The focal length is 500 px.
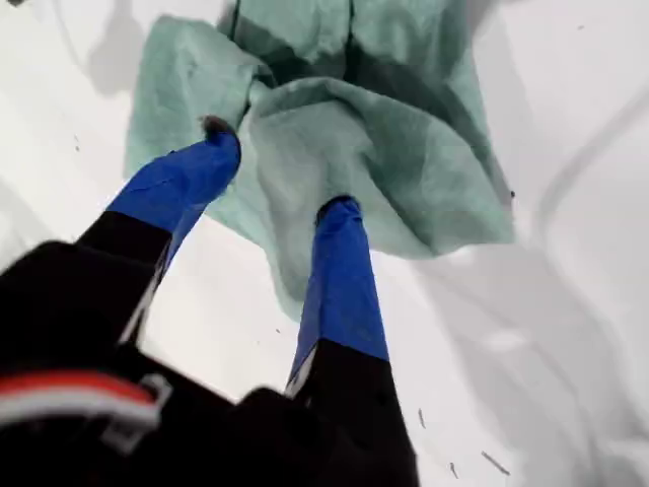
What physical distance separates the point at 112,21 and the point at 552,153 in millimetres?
345

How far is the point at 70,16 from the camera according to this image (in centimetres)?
42.5

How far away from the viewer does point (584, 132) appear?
228mm

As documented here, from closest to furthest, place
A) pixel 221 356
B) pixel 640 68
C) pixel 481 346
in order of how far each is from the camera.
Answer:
pixel 640 68, pixel 481 346, pixel 221 356

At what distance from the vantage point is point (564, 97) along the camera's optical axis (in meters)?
0.227

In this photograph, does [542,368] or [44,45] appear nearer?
[542,368]

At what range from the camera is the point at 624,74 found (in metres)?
0.212

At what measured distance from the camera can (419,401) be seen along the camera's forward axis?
32.8cm

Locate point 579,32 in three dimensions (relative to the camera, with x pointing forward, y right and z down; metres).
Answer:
(0.218, 0.112, -0.091)

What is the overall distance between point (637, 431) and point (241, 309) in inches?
10.49

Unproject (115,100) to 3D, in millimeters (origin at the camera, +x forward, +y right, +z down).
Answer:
(416, -171, -119)

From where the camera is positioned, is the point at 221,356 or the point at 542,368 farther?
the point at 221,356

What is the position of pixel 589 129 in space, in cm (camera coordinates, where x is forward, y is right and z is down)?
(22.7, 12.1, -5.2)

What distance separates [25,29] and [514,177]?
0.455 meters

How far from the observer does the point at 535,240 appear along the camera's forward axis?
25.5 cm

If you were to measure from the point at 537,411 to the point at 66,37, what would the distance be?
0.464m

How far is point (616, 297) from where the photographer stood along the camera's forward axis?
0.801ft

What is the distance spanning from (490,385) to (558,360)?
0.143 ft

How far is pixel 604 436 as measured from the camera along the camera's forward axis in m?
0.273

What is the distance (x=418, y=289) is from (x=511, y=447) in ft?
0.358

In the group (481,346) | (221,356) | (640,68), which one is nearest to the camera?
(640,68)

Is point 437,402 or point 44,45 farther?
point 44,45

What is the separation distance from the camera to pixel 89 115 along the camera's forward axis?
1.441 feet
